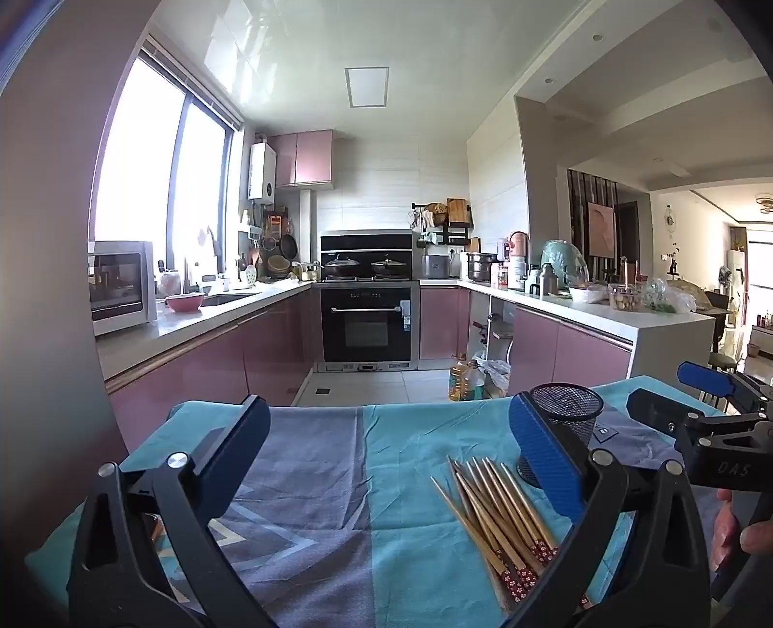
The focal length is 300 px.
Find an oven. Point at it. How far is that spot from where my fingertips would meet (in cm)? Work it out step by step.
Where the fingertips would meet: at (388, 390), depth ≈ 13.1 cm
Oven: at (368, 323), depth ≈ 247.2 cm
Ahead = object depth − fingertip depth = 247.2 − 13.1 = 234.1 cm
Right of the fingertips ≈ -17.1 cm
Down from the fingertips ≈ 5.6 cm
Distance = √(ahead² + right² + down²) = √(234.1² + (-17.1)² + 5.6²) = 234.8 cm
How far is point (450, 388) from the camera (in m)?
2.047
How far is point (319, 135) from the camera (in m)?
2.417
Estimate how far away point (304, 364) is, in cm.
214.9
